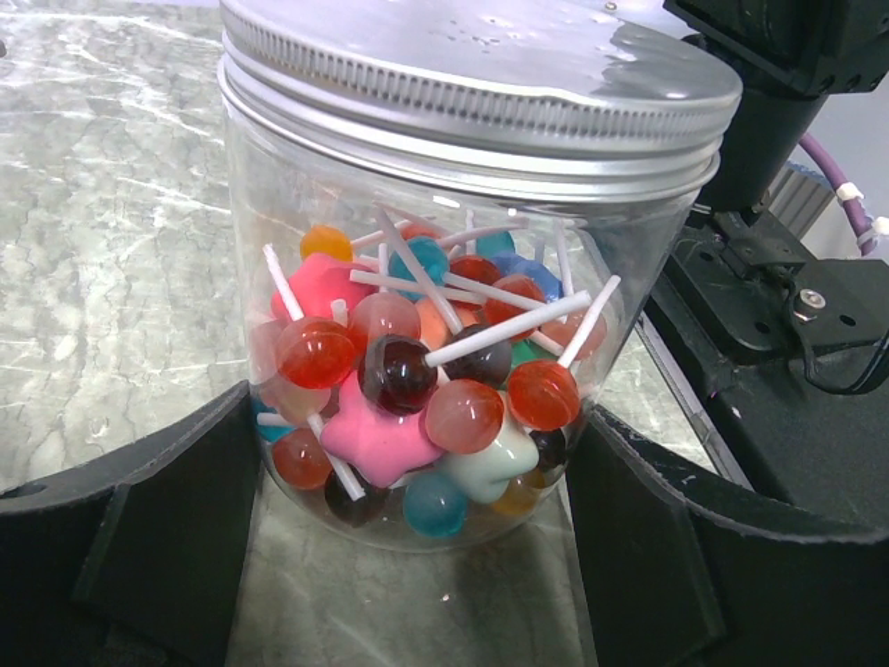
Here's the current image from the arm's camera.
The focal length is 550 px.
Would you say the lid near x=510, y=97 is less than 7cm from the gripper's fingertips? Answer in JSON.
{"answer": false}
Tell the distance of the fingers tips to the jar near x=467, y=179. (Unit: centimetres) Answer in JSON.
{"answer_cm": 9.3}
